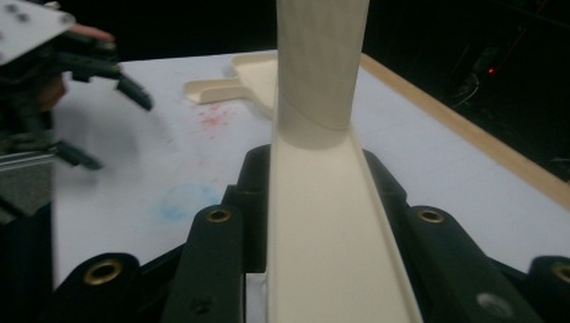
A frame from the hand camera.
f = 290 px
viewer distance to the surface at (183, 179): 11.5 inches
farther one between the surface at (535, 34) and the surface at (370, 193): The surface at (535, 34)
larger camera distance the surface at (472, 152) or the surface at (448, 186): The surface at (472, 152)
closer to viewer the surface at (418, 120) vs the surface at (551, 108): The surface at (418, 120)
